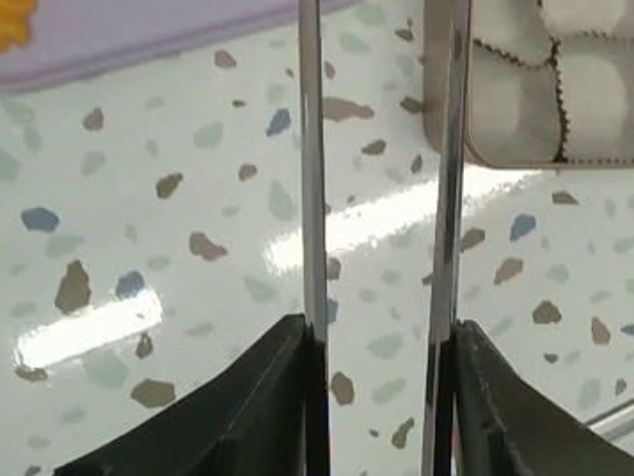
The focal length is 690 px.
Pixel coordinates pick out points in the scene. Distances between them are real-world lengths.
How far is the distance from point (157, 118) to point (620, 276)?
0.281 meters

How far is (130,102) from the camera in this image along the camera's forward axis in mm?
340

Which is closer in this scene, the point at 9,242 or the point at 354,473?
the point at 9,242

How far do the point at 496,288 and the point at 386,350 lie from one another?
0.073 metres

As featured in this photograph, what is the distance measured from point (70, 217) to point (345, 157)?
0.136 meters

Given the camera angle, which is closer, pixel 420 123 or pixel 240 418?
pixel 240 418

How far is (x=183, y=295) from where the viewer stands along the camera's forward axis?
36.3cm

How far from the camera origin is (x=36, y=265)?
1.144 feet

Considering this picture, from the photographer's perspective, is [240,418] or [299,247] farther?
[299,247]

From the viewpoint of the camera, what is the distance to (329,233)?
36.8 centimetres

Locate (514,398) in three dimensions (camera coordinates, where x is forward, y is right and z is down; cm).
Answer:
(9.4, 2.7, 2.2)

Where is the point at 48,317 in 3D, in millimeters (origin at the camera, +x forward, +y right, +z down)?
(354, -127, 38)

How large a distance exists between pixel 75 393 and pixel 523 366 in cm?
24.5

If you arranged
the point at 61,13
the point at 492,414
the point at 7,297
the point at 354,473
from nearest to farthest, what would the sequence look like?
the point at 492,414
the point at 61,13
the point at 7,297
the point at 354,473

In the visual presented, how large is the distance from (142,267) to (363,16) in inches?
6.56

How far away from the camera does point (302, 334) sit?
0.131 meters

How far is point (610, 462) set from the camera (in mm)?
71

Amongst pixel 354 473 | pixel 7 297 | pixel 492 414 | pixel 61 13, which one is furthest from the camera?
pixel 354 473

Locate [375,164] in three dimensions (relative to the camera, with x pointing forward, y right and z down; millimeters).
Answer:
(366, 31, -39)

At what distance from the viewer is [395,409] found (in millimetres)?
396

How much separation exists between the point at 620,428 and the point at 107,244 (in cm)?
32.7

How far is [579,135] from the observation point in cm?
37.5

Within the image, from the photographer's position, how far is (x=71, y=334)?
35.8 cm
